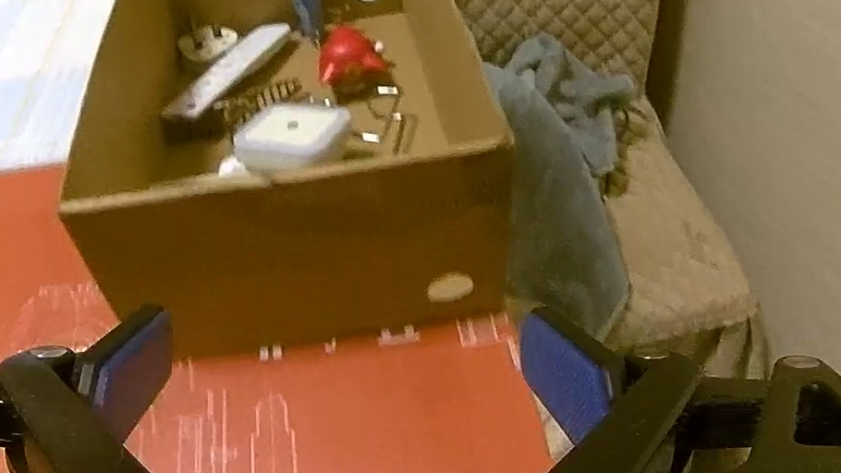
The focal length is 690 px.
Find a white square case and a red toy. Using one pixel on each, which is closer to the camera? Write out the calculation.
White square case: pixel (291, 137), depth ≈ 43.8 cm
Red toy: pixel (349, 59), depth ≈ 52.6 cm
Depths: 43.8 < 52.6
Closer to the camera: white square case
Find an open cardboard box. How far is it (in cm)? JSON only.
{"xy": [294, 242], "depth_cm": 32.7}
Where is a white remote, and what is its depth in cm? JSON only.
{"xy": [224, 82], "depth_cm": 54.4}
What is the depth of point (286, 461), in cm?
33.5
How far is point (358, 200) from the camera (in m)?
0.31
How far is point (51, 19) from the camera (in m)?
0.71
